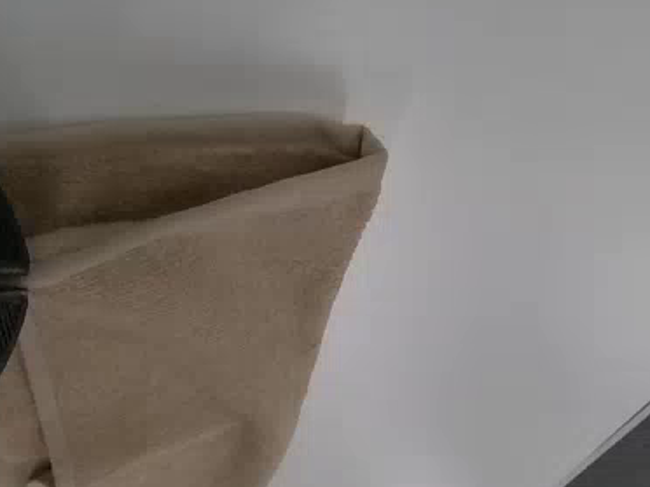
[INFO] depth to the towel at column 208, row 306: 32.0 cm
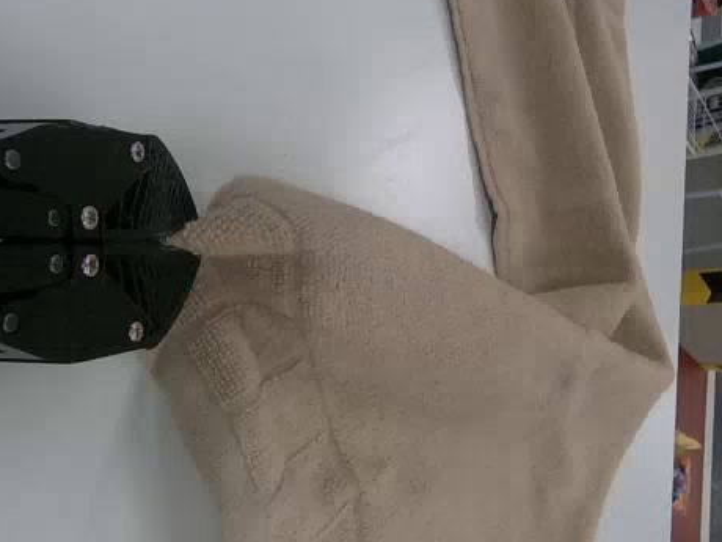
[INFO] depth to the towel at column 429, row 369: 25.7 cm
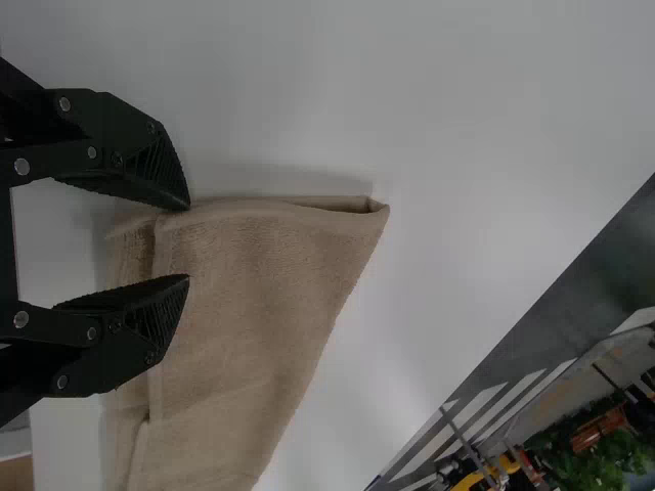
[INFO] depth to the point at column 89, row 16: 15.2 cm
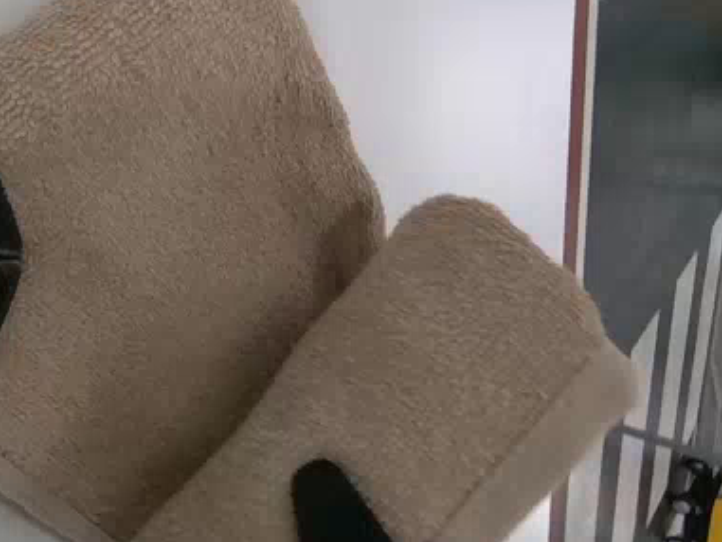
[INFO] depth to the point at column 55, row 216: 20.1 cm
